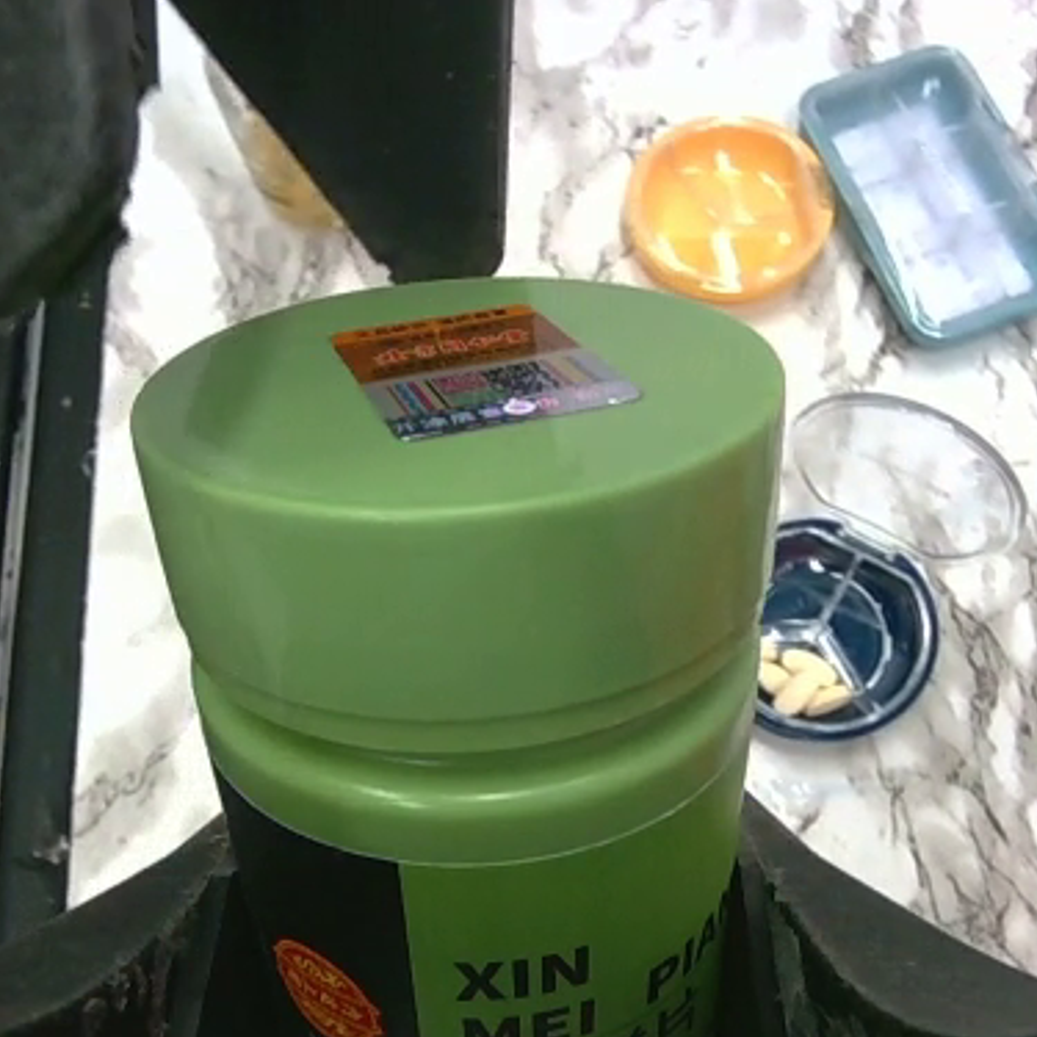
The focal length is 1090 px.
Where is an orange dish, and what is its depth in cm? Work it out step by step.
Position in the image: (734, 211)
Edge pixels: (623, 211), (833, 211)
Span in pixels = 833 - 623 = 210 px
Physical span ~ 7.6 cm
Distance from the camera = focal length * physical span / span in pixels = 1090 * 7.6 / 210 = 39.4 cm
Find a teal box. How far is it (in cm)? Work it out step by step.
Position in the image: (944, 192)
Edge pixels: (853, 242), (1019, 149)
Span in pixels = sqrt((1019 - 853)**2 + (242 - 149)**2) = 190 px
Physical span ~ 6.9 cm
Distance from the camera = focal length * physical span / span in pixels = 1090 * 6.9 / 190 = 39.6 cm
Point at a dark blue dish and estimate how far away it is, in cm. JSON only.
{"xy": [844, 645], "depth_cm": 35.1}
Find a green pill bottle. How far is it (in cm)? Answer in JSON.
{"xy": [463, 620], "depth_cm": 6.6}
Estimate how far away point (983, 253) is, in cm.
39.1
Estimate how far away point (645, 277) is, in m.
0.406
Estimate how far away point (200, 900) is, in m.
0.099
